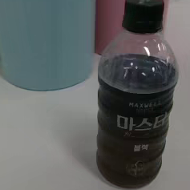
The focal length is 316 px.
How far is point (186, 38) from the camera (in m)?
0.613
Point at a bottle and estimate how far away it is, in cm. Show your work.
Pixel: (137, 102)
Opposite edges: (98, 90), (173, 91)
Size in pixels = √((173 - 98)² + (91 - 90)²) = 75 px
Actual size ≈ 6.3 cm
Depth = focal length × actual size / size in pixels = 316 × 6.3 / 75 = 26.5 cm
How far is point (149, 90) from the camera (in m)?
0.249
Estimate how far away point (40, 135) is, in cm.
39.0
